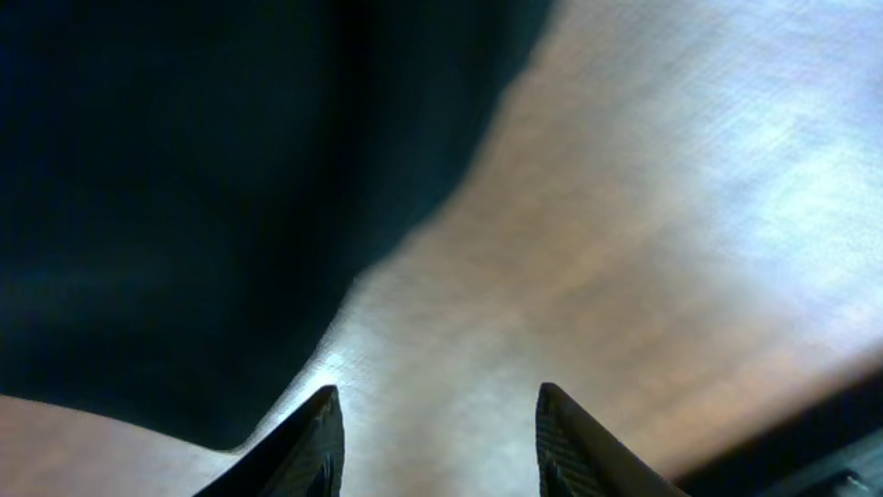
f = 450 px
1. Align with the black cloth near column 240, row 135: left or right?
Left
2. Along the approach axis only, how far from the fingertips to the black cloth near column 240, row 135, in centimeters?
About 2.9 centimetres
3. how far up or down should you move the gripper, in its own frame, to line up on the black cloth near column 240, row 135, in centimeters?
5.1 centimetres up
